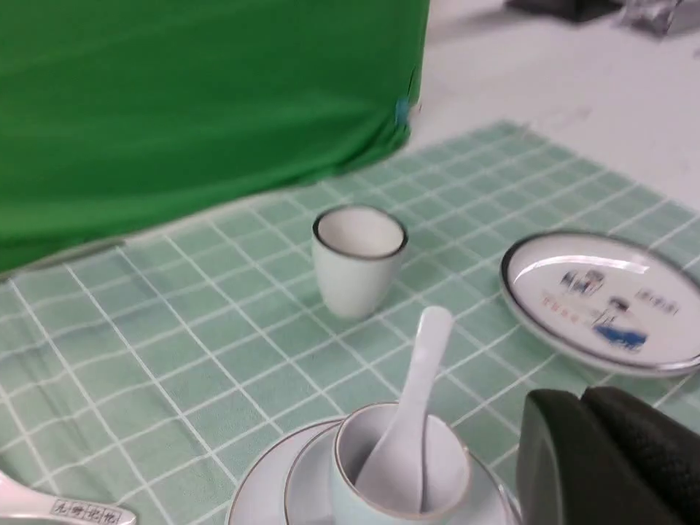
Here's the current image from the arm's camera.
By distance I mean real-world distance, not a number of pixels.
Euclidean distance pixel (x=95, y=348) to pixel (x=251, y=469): 17 cm.
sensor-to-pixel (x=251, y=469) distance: 41 cm.
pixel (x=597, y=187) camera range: 80 cm.
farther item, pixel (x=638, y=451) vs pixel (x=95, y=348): Pixel (x=95, y=348).
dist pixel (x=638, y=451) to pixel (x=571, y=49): 121 cm.
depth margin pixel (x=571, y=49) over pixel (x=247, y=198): 49 cm.
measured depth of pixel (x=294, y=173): 73 cm.
